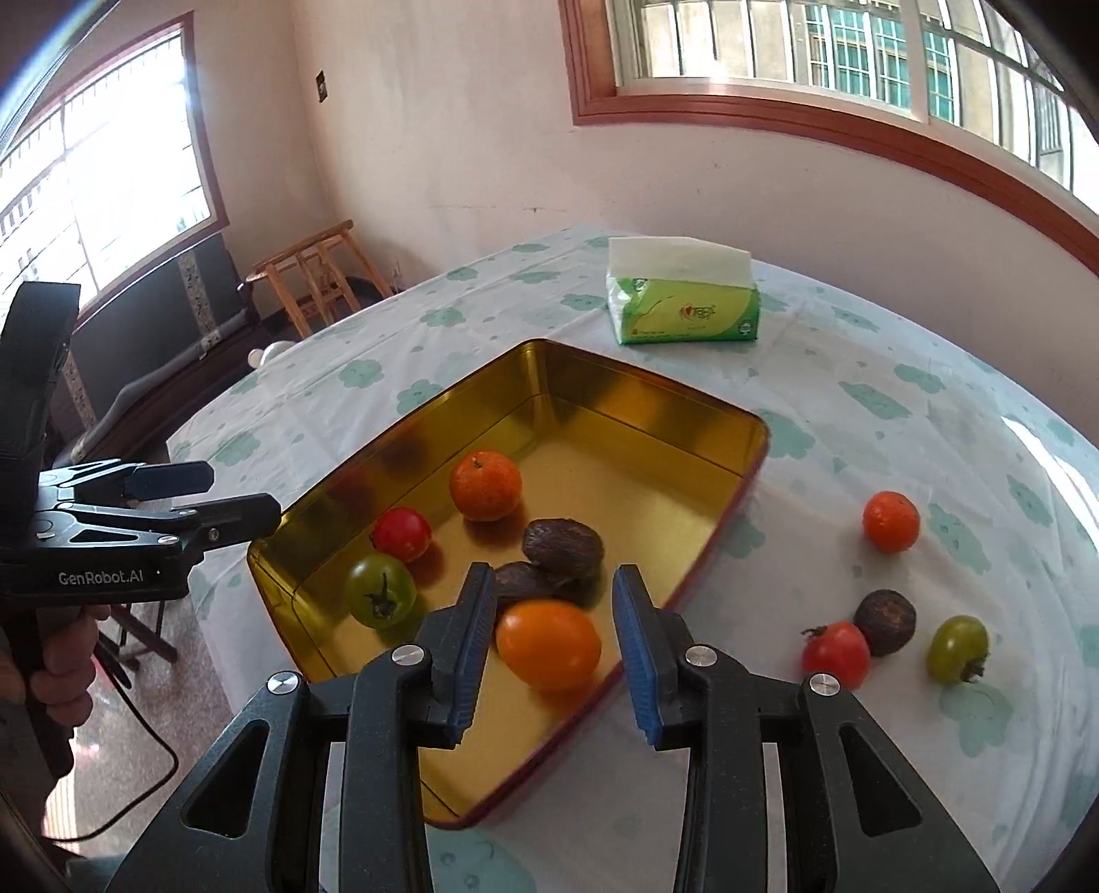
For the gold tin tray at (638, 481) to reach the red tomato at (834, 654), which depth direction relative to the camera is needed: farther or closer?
Closer.
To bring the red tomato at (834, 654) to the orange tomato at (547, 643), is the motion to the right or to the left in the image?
Left.
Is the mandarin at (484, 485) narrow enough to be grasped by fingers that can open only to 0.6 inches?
No.
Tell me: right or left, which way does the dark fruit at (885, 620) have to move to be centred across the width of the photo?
Left.
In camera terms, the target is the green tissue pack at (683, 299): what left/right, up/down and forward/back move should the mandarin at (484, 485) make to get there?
5.8 inches to the right, 6.0 inches up and 4.3 inches forward.
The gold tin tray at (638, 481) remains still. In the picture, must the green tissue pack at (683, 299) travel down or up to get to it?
Down.
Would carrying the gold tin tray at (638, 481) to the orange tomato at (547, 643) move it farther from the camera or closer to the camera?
Closer.
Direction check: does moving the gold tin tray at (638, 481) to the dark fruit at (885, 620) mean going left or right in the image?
Right.
